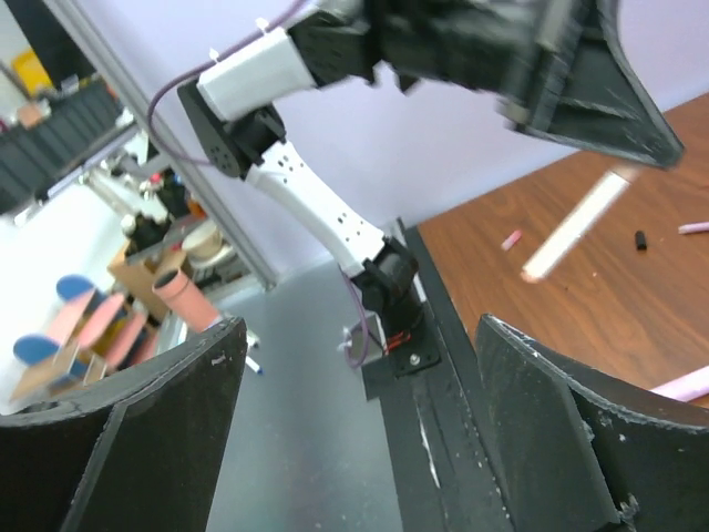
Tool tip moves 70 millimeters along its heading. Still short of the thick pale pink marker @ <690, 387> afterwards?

yep

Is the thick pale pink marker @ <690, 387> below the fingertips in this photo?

yep

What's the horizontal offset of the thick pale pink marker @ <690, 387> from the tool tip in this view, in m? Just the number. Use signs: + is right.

+0.331

